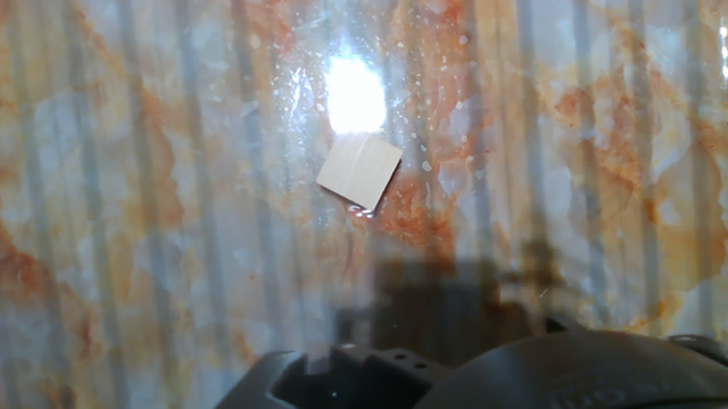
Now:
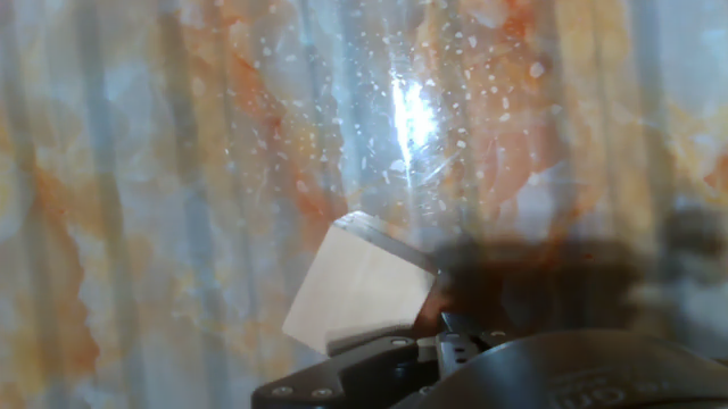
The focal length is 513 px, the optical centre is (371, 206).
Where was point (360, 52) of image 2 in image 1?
[358, 24]
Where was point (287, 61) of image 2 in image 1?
[312, 28]
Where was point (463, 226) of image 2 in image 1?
[418, 133]
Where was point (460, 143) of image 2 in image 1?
[417, 83]
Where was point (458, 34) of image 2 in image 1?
[418, 16]
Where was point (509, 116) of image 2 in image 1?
[446, 67]
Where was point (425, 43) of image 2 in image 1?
[398, 20]
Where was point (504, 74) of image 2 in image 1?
[444, 42]
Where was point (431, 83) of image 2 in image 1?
[401, 45]
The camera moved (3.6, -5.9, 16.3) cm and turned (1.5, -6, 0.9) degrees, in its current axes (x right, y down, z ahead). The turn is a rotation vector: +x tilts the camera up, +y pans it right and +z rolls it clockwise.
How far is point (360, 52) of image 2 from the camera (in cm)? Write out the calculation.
Same point in image 1: (358, 24)
Lens distortion: small
Corrected for the turn = (358, 24) rotated by (-1.5, 6, -0.9) degrees = (409, 38)
Shift in x = 409 − 360 = 49 px
Pixels from centre = 409 − 371 = 38 px
Depth = (focal length × move right − pixels from centre × move ahead) ÷ shift = (513 × 3.6 − 38 × 16.3) ÷ 49 = (1846.8 − 619.4) ÷ 49 = 1227.4 ÷ 49 = 25.0 cm
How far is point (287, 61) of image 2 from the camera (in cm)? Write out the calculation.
Same point in image 1: (312, 28)
Lens distortion: small
Corrected for the turn = (312, 28) rotated by (-1.5, 6, -0.9) degrees = (364, 45)
Shift in x = 364 − 287 = 77 px
Pixels from centre = 364 − 371 = -7 px
Depth = (focal length × move right − pixels from centre × move ahead) ÷ shift = (513 × 3.6 − (-7) × 16.3) ÷ 77 = (1846.8 − (-114.1)) ÷ 77 = 1960.9 ÷ 77 = 25.5 cm
